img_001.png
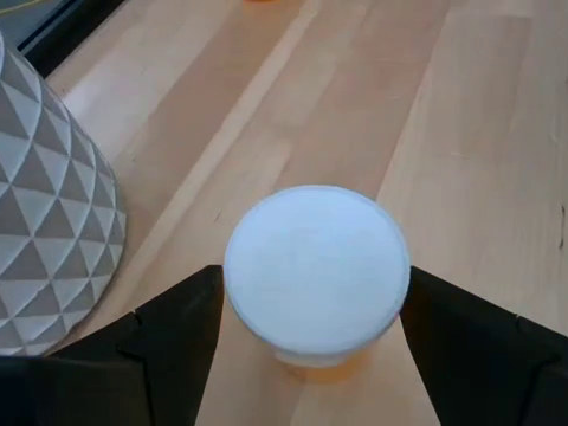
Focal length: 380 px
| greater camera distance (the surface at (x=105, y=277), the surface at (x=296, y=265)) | the surface at (x=105, y=277) |
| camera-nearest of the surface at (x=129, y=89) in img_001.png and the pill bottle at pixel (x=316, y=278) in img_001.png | the pill bottle at pixel (x=316, y=278) in img_001.png |
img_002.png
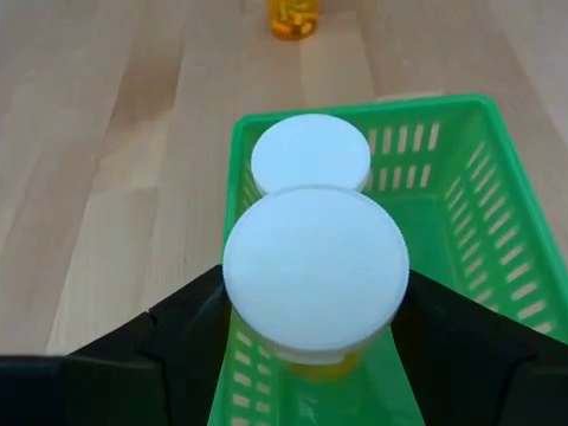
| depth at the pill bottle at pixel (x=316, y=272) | 9.4 cm |
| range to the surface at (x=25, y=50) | 33.3 cm |
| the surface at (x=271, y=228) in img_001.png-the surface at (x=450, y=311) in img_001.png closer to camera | the surface at (x=450, y=311) in img_001.png |
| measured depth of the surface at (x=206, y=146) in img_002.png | 24.8 cm |
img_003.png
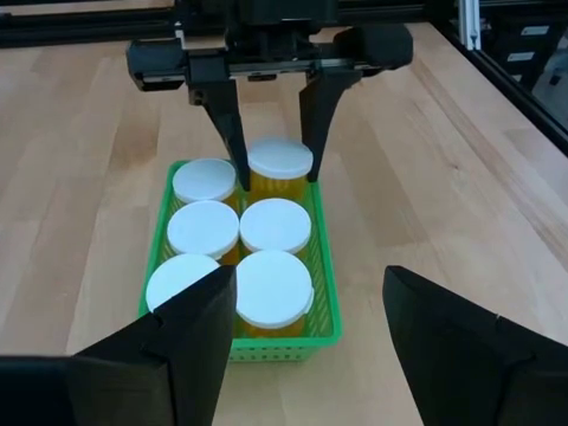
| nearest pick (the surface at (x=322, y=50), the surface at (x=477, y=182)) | the surface at (x=322, y=50) |
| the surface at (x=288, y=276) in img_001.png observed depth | 9.5 cm |
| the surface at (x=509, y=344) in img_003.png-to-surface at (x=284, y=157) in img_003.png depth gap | 20.2 cm |
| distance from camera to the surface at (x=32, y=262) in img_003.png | 29.6 cm |
